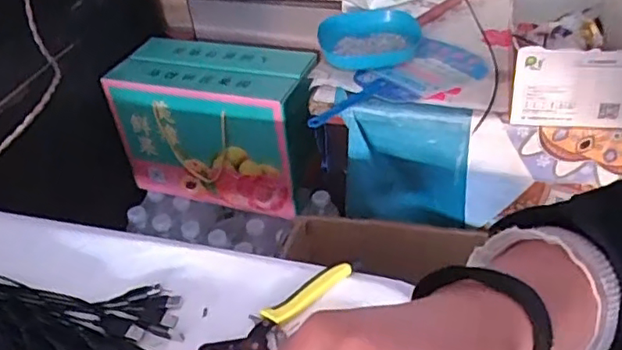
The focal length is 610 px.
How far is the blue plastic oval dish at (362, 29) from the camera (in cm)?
84.4
